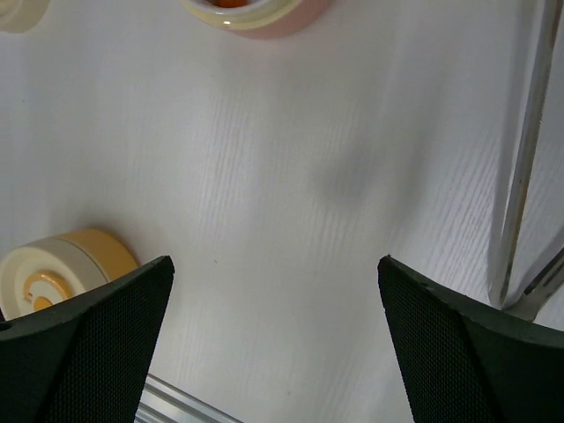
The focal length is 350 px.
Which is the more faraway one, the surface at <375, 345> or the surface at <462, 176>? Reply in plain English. Looking at the surface at <375, 345> and the surface at <462, 176>, the one further back is the surface at <375, 345>.
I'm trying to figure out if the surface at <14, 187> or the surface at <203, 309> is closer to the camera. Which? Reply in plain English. From the camera's viewpoint, the closer of the surface at <14, 187> and the surface at <203, 309> is the surface at <203, 309>.
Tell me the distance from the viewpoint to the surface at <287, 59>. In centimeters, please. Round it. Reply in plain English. The camera's distance to the surface at <287, 59> comes out to 24 centimetres.
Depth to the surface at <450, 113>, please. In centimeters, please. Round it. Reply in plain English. The surface at <450, 113> lies at roughly 21 centimetres from the camera.
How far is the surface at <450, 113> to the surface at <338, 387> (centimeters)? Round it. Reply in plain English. The vector from the surface at <450, 113> to the surface at <338, 387> has a length of 23 centimetres.
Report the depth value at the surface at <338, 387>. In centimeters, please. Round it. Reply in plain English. The estimated depth of the surface at <338, 387> from the camera is 29 centimetres.
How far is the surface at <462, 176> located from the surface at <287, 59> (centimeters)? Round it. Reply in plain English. Taking depth into account, the surface at <462, 176> and the surface at <287, 59> are 14 centimetres apart.
